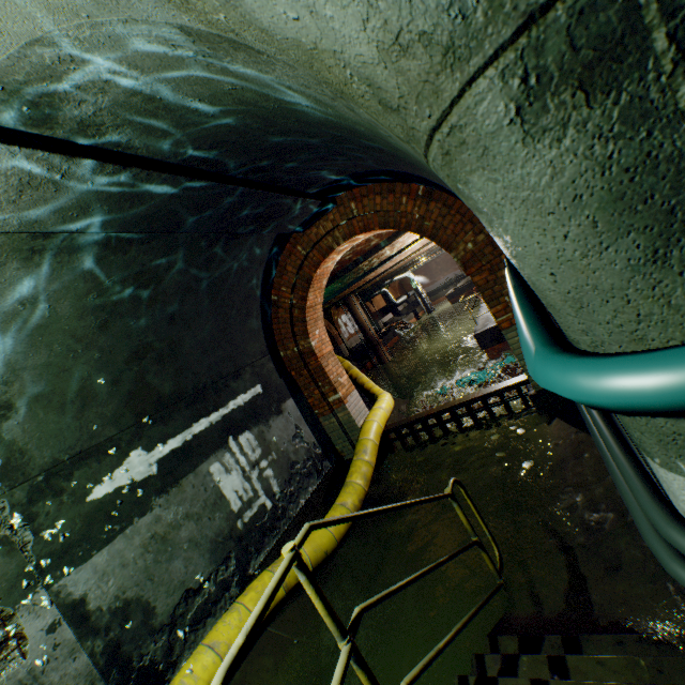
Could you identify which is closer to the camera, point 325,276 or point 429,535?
point 429,535

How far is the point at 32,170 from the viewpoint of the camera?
2.06 metres

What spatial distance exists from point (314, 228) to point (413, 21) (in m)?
5.54

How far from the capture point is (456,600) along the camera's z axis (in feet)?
11.4

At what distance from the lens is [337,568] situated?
466cm

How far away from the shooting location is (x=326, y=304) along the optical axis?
74.8 feet

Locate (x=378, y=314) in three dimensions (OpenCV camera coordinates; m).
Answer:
(4.00, -3.16, 38.19)

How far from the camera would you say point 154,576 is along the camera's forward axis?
12.4 ft

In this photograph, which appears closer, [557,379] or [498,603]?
[557,379]

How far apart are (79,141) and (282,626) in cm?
511

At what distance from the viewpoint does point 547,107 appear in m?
0.55

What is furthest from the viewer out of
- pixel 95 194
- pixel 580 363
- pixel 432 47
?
pixel 95 194

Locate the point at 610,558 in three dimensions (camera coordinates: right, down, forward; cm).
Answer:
(214, 172, 273)

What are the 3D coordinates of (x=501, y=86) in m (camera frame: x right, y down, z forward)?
(0.26, -0.42, 0.56)

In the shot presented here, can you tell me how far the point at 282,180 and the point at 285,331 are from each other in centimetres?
322

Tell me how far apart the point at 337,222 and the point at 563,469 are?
15.4 ft

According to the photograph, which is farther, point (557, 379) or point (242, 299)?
point (242, 299)

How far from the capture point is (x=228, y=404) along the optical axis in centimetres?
546

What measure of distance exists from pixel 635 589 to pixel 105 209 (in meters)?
4.83

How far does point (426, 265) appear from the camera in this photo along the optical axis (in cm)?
4900

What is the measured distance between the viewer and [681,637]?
194 centimetres

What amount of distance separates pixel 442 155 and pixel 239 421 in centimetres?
540

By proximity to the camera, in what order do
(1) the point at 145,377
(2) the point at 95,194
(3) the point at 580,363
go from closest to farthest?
1. (3) the point at 580,363
2. (2) the point at 95,194
3. (1) the point at 145,377
